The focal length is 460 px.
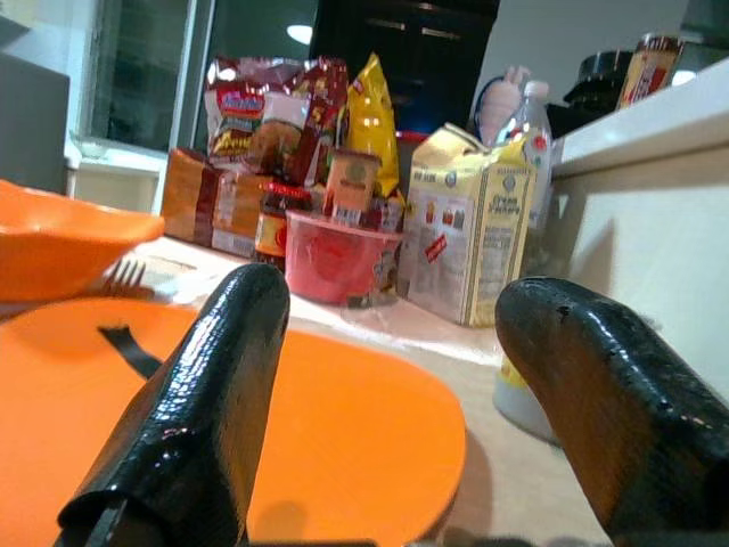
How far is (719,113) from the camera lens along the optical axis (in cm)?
27.3

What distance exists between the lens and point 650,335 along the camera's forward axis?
6.9cm

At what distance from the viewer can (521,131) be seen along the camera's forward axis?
0.562m

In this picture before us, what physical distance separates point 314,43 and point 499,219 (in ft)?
2.062

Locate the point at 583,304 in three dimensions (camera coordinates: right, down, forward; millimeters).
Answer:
(37, 6, 78)

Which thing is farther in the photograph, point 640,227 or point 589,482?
point 640,227

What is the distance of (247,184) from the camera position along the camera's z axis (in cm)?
60.4

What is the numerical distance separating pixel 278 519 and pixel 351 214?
370mm

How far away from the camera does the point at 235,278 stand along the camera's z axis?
0.091 meters

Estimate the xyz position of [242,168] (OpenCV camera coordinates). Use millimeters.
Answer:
(-160, -134, 611)

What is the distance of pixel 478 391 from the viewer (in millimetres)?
325

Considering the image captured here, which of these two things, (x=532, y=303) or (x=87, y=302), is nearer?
(x=532, y=303)

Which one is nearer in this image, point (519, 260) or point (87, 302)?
point (87, 302)

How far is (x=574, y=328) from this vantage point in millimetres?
76

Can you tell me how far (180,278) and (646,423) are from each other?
1.449 feet

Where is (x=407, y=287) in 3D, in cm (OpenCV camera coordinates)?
(5.7, 2.4, 58.9)

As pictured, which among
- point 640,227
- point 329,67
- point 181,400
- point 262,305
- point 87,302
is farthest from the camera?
point 329,67

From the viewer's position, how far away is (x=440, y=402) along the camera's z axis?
244mm

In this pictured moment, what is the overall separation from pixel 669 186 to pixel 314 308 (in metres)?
0.324

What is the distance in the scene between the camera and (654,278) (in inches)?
14.07

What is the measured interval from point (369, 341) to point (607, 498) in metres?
0.322

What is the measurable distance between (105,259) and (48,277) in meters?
0.033

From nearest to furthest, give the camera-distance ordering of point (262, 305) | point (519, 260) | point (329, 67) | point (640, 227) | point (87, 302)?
point (262, 305), point (87, 302), point (640, 227), point (519, 260), point (329, 67)
